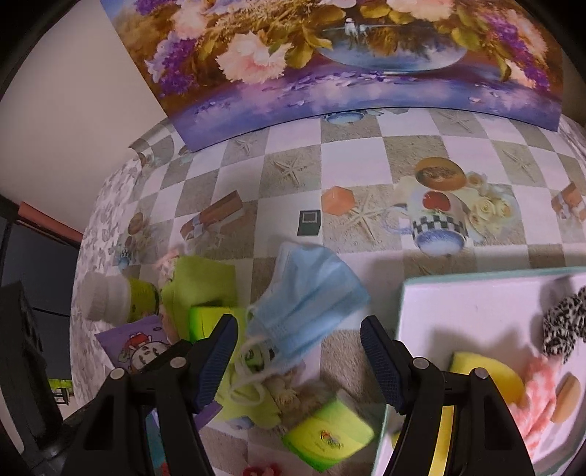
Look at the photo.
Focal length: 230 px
**What is the distance between the camera and pixel (217, 432)? Answer in a sentence.**
I'd say 16.9 cm.

**Say the depth of pixel (118, 285). Tell me briefly.**
Approximately 17.2 cm.

**For pixel (309, 79) and pixel (115, 298), whose distance to the camera is larger? Answer in a sentence.**
It would be pixel (309, 79).

**Say how much deeper pixel (127, 140) sits than pixel (248, 121). Tell me briefly.**
Approximately 11.1 cm.

**Give the depth of pixel (309, 398) relative to the camera. Answer in a sentence.**
Pixel (309, 398) sits about 15.5 cm away.

